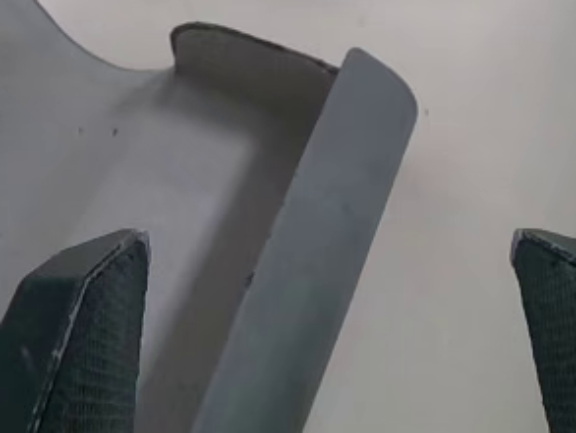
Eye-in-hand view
What's the depth of pixel 551,16 in this frame?

203 mm

What's the camera-distance offset of pixel 122,107 beyond pixel 107,398?

104 mm

Tell me the distance between pixel 238,363 and pixel 168,138.

74 mm

i need the depth for pixel 14,136

180 mm

What's the distance to pixel 386,217 from the camera position?

171 mm

Distance of pixel 168,138 from the lens?

182 mm

Give me the range from the camera to pixel 238,363.

125 mm

